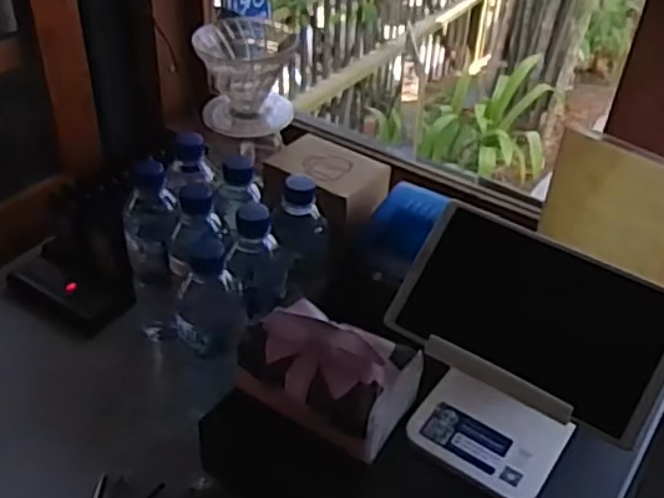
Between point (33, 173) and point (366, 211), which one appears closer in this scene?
point (366, 211)

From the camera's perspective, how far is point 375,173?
0.801 meters

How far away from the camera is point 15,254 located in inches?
38.53

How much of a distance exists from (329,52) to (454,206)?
83.01 inches

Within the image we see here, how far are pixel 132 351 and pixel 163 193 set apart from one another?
8.39 inches

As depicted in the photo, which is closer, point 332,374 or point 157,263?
point 332,374

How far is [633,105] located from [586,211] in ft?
0.488

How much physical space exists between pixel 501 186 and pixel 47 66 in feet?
1.986

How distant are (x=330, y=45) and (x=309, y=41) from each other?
11.7 cm

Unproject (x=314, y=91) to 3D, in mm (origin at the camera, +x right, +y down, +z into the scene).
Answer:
(-64, -571, 2683)

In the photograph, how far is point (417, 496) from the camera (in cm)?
62.4

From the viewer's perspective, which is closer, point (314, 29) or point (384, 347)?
point (384, 347)

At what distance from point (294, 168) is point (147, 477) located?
1.145ft

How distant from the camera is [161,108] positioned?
3.633 feet

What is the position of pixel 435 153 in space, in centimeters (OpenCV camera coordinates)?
(38.3, -35.4, 277.6)

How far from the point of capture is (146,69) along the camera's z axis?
1.059m

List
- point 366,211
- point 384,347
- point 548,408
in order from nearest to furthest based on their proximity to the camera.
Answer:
point 548,408, point 384,347, point 366,211

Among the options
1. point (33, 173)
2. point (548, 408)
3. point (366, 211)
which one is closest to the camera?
point (548, 408)

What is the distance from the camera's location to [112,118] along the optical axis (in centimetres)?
106.0

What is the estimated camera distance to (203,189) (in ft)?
2.305

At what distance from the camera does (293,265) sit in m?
0.743

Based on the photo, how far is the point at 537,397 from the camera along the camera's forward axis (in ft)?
1.870

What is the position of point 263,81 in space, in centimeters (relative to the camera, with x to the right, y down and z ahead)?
(-7.5, -18.3, 80.8)
